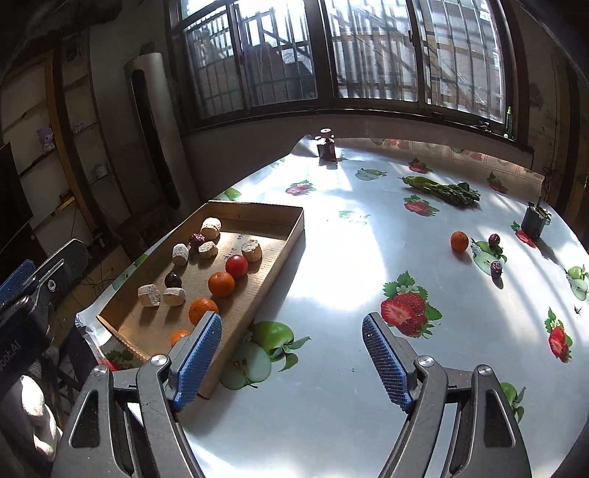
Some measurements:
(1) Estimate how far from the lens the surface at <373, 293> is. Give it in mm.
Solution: 253 mm
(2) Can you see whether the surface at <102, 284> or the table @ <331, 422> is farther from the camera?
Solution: the surface at <102, 284>
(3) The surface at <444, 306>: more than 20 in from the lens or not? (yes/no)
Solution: no
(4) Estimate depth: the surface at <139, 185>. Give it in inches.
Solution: 62.7 in
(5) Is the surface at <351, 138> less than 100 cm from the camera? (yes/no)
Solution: yes
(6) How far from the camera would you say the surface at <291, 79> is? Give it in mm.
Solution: 1300 mm
